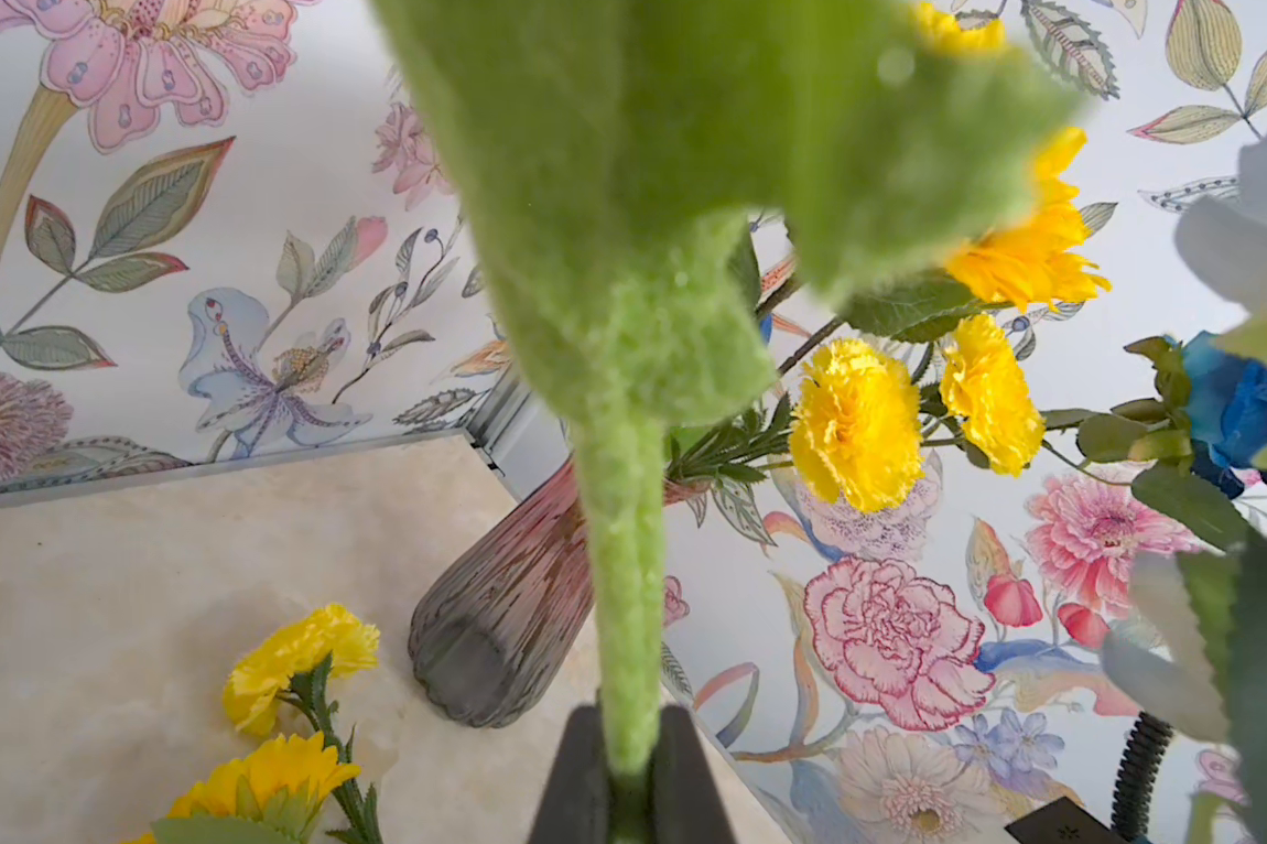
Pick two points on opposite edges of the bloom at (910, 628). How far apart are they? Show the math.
Actual size: about 13.3 cm
Edges: (841, 690), (952, 592)
Size in pixels = sqrt((952 - 841)^2 + (690 - 592)^2) = 148 px
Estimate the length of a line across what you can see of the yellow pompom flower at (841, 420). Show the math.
Actual size: about 5.9 cm
Edges: (795, 409), (920, 441)
Size in pixels = sqrt((920 - 795)^2 + (441 - 409)^2) = 129 px
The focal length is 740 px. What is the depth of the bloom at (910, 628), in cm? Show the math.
Distance from the camera = focal length * actual size / size in pixels = 740 * 13.3 / 148 = 66.5 cm
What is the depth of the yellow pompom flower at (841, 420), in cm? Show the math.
Distance from the camera = focal length * actual size / size in pixels = 740 * 5.9 / 129 = 33.8 cm
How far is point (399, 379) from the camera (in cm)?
65.0
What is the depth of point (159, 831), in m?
0.279
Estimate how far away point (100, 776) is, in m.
0.334
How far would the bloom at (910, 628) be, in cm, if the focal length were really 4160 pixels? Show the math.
Distance from the camera = focal length * actual size / size in pixels = 4160 * 13.3 / 148 = 373.8 cm
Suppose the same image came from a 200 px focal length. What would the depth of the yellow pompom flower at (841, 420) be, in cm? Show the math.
Distance from the camera = focal length * actual size / size in pixels = 200 * 5.9 / 129 = 9.1 cm
